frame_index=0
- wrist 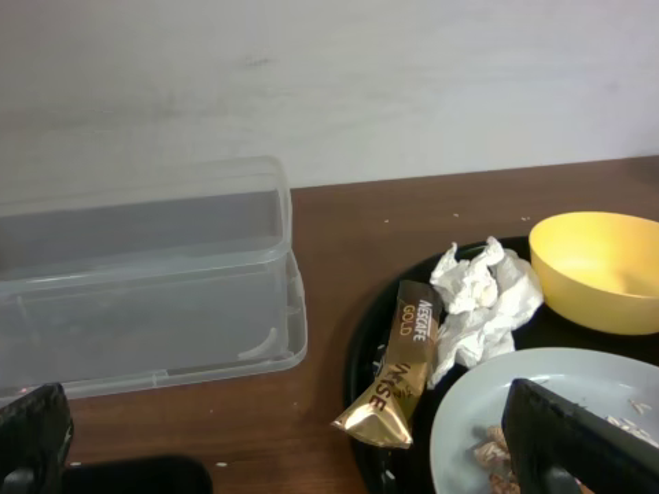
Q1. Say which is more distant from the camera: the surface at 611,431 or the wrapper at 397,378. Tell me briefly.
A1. The wrapper at 397,378 lies farther out.

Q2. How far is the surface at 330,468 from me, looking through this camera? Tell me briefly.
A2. That's 263 millimeters.

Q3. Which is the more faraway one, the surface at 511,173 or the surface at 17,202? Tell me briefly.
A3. The surface at 511,173 is the more distant one.

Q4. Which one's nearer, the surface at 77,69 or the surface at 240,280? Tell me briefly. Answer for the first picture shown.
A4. It's the surface at 240,280.

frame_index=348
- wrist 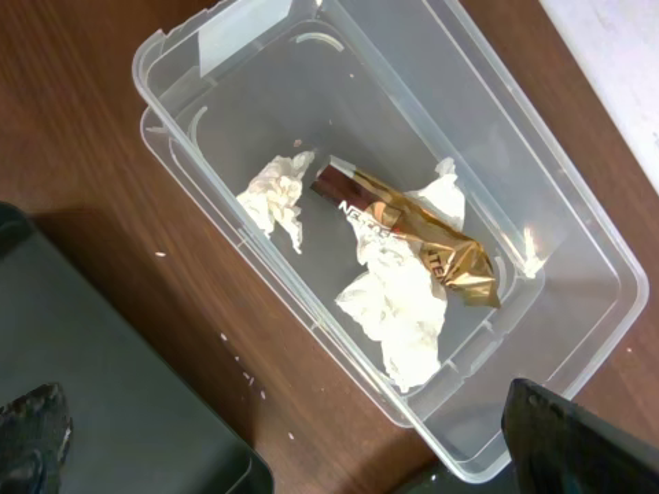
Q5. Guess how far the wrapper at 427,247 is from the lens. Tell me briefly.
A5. It's 337 millimeters away.

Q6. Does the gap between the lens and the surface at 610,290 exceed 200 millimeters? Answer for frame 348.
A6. yes

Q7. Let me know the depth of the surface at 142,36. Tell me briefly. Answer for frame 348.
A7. I'd say 320 millimeters.

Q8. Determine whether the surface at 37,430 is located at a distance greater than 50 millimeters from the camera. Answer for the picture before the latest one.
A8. yes

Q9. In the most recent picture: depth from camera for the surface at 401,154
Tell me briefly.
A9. It's 380 millimeters away.

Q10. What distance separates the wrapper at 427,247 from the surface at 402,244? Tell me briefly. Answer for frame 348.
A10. Estimated: 18 millimeters.

